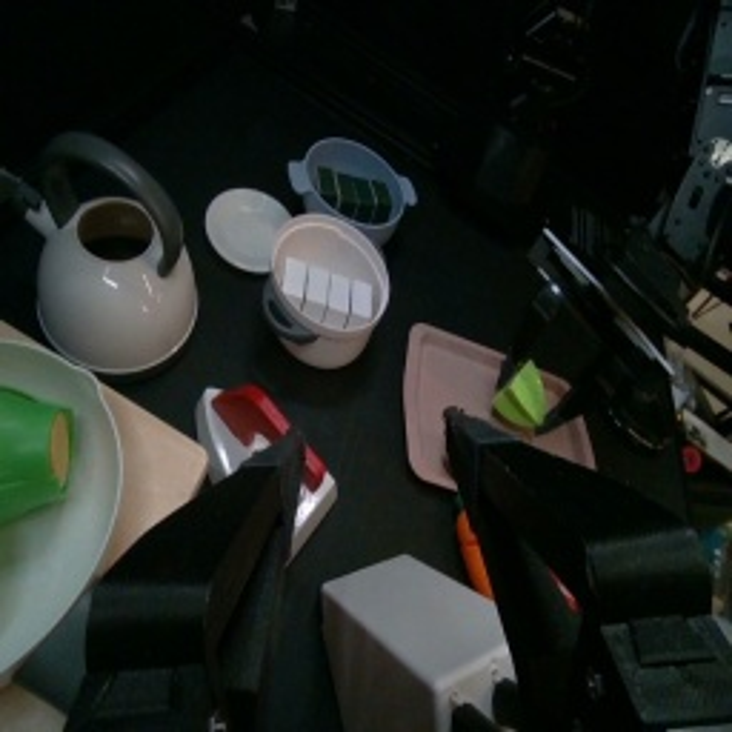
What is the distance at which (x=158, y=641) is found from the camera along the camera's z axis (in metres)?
0.07

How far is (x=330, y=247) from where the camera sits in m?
0.47

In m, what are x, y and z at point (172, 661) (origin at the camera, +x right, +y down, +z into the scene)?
(-0.030, 0.034, 0.069)

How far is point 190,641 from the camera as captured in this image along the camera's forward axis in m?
0.07

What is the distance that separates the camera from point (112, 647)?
0.07 metres

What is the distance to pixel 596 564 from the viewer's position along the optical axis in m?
0.07

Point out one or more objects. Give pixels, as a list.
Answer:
- white box (424,647)

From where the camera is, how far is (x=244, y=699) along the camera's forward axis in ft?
0.32

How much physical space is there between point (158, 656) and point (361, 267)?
416mm

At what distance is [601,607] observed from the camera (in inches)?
2.79

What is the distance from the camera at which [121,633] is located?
2.71 inches

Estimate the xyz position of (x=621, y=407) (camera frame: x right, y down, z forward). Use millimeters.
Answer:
(306, 34, 536)
